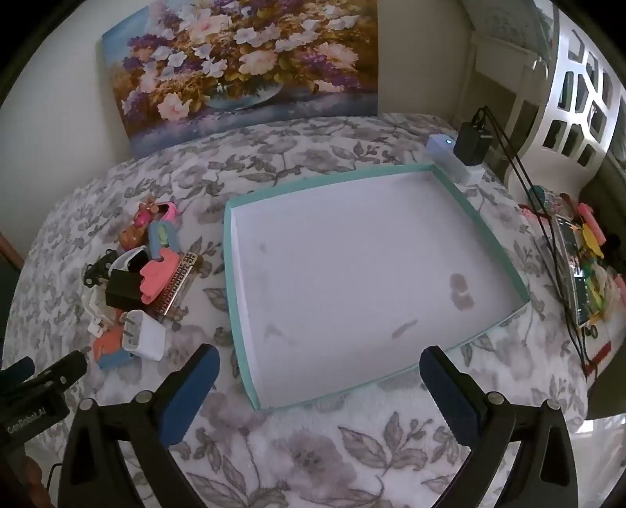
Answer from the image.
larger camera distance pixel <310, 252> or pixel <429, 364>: Pixel <310, 252>.
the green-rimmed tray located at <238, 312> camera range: 21 cm.
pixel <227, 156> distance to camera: 37 cm.
